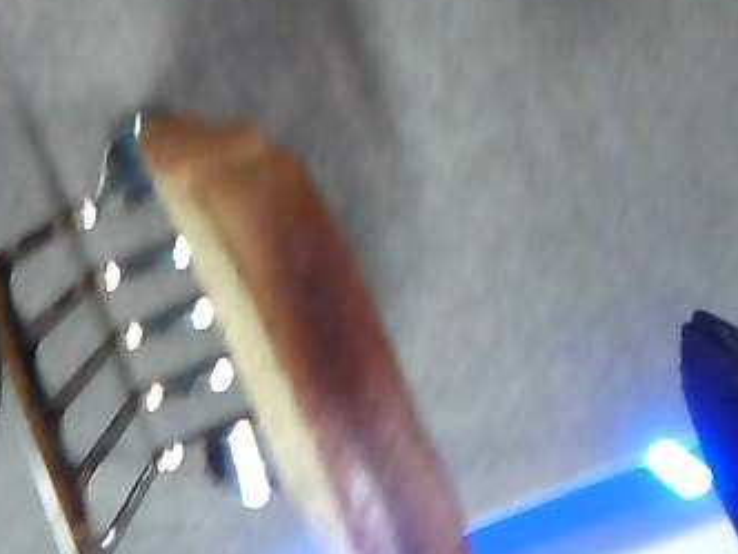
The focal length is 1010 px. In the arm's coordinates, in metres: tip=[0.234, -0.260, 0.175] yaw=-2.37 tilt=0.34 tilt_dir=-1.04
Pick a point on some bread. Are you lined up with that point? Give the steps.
Bread: pixel (356, 461)
Going straight down, the gripper lands at: (332, 313)
Offset right in the picture ≈ 0.004 m
Offset up in the picture ≈ -0.022 m
Picture right, in the arm's axes = (cos(yaw), sin(yaw)) = (cos(-2.37), sin(-2.37)) = (-0.717, -0.697)
Picture up, in the arm's axes = (-sin(yaw), cos(yaw)) = (0.697, -0.717)
Move = offset right × picture right + offset up × picture up = 0.004 × (-0.717, -0.697) + (-0.022) × (0.697, -0.717) = (-0.018, 0.013) m
New position = tip + move = (0.234, -0.260) + (-0.018, 0.013) = (0.216, -0.247) m
Length of the move = √((-0.018)² + 0.013²) = 0.022 m
Lined up (within 0.02 m)? 0.022 ≥ 0.02, so no
